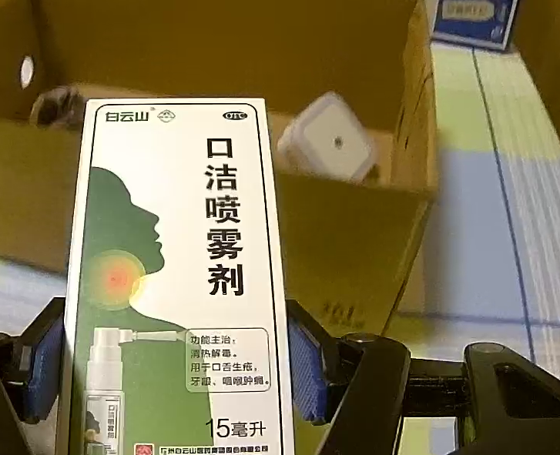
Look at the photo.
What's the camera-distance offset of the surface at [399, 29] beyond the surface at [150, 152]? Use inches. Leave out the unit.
10.1
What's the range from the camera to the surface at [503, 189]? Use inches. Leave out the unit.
17.5
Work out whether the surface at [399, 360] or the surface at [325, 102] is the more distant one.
surface at [325, 102]
